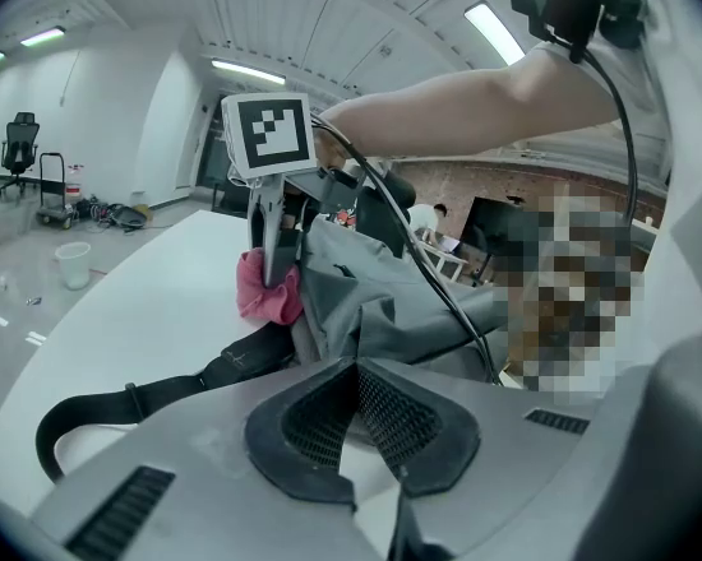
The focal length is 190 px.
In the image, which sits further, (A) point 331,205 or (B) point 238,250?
(B) point 238,250

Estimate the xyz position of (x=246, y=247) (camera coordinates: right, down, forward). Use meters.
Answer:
(-0.251, -0.076, 0.430)

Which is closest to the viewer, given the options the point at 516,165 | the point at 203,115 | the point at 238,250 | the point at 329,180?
the point at 329,180

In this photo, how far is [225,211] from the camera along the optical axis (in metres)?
1.878

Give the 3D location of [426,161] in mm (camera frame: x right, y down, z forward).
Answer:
(1797, -2787, 3877)

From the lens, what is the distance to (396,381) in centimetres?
8.8

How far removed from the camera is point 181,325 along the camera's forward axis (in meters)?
0.178

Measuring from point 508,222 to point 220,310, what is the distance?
9.749 feet

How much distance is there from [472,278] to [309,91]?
4472 millimetres

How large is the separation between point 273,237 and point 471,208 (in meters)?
3.161

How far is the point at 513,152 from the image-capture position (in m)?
2.100

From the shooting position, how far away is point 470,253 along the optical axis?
9.245ft

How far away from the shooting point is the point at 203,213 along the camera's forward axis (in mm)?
527

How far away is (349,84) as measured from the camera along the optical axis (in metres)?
2.302

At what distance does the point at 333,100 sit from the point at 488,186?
3410mm

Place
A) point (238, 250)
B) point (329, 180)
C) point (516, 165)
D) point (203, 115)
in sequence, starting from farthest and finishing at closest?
point (203, 115)
point (516, 165)
point (238, 250)
point (329, 180)

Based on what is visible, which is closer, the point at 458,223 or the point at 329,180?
the point at 329,180

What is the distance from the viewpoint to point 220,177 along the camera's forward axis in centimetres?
378.9

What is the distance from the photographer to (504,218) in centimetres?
207.5

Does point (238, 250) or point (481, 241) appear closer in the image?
point (238, 250)

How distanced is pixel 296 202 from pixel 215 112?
570.7 centimetres

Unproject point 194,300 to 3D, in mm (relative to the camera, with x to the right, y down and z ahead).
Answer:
(-211, 30, 221)

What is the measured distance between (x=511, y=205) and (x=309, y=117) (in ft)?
9.693
